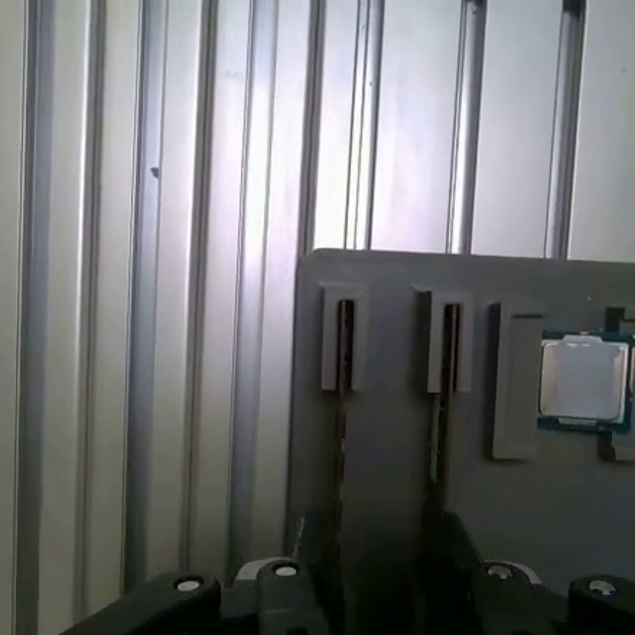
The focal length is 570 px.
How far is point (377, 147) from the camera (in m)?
0.215
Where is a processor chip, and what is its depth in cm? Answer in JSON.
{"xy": [588, 367], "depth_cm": 21.0}
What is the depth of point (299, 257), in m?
0.216
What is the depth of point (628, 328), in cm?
21.0
